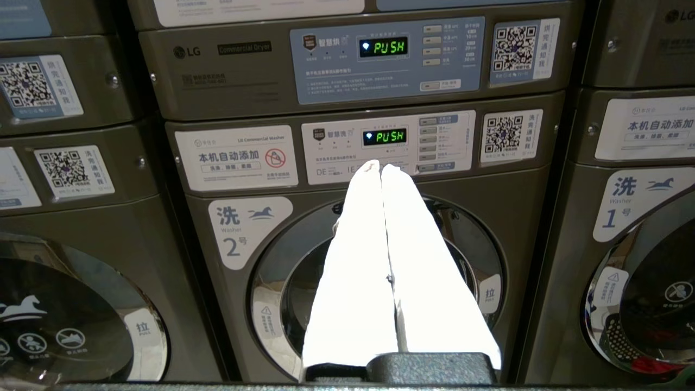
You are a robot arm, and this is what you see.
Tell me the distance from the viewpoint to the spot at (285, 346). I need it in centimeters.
Estimated at 77.3 centimeters.
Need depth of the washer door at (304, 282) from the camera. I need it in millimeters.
Maybe 713 millimeters.
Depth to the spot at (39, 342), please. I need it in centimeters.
I'd say 75.5 centimeters.
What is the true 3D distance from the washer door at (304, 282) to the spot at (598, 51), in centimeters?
Estimated: 64.7 centimeters.
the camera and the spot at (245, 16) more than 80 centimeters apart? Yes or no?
No
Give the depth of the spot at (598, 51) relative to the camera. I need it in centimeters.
I'd say 56.8 centimeters.
